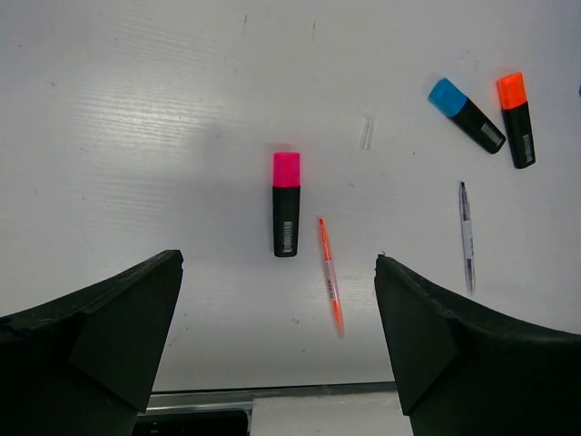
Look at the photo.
Need to know the nearer one: the spot at pixel (450, 394) or the spot at pixel (351, 156).
The spot at pixel (450, 394)
is the camera less than 700 mm away from the spot at pixel (437, 269)
Yep
Compared to the spot at pixel (4, 85), how much farther from the lens is the spot at pixel (391, 395)? No need to be exact.
About 154 mm
What distance separates the spot at pixel (228, 311) from the camera? No need to be exact.
About 376 mm
Let me know the depth of the spot at pixel (410, 20). No need to be exact.
About 352 mm
